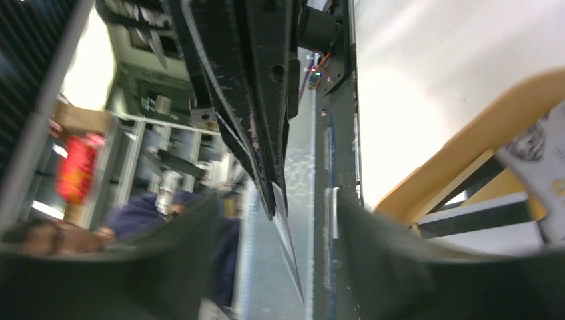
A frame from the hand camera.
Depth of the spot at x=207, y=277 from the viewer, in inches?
The spot at x=207, y=277 sits about 4.9 in away.
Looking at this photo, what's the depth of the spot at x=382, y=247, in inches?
3.4 in or so.
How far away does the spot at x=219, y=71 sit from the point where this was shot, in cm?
14.8 cm or so.
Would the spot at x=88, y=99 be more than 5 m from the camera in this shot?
no
